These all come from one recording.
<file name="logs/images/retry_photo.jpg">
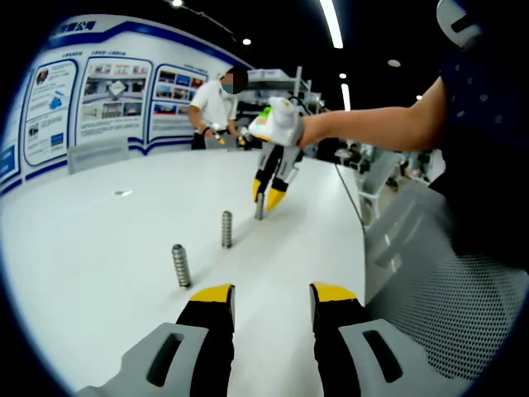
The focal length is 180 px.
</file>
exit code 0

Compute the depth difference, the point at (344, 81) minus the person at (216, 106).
Around 216.1 cm deeper.
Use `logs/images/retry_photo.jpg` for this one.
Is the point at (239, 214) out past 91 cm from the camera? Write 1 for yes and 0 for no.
0
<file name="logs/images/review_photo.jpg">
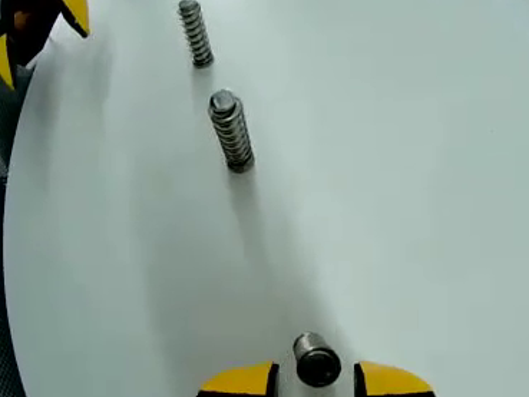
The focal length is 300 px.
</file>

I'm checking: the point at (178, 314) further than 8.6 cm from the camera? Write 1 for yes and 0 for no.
1
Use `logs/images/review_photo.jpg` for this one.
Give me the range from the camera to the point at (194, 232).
16.7 cm or so.
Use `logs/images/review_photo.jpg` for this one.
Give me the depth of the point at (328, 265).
Approximately 15.4 cm.
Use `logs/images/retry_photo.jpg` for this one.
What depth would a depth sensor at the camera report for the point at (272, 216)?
Roughly 38.3 cm from the viewpoint.
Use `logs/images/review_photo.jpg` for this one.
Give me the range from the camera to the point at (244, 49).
It's about 21.7 cm away.
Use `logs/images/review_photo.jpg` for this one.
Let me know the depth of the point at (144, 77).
Somewhere near 21.7 cm.
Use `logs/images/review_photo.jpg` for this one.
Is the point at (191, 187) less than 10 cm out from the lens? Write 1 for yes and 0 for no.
0
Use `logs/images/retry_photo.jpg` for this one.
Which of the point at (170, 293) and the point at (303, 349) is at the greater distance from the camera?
I'd go with the point at (170, 293).
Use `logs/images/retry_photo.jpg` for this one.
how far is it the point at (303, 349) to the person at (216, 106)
That's roughly 169.6 cm.
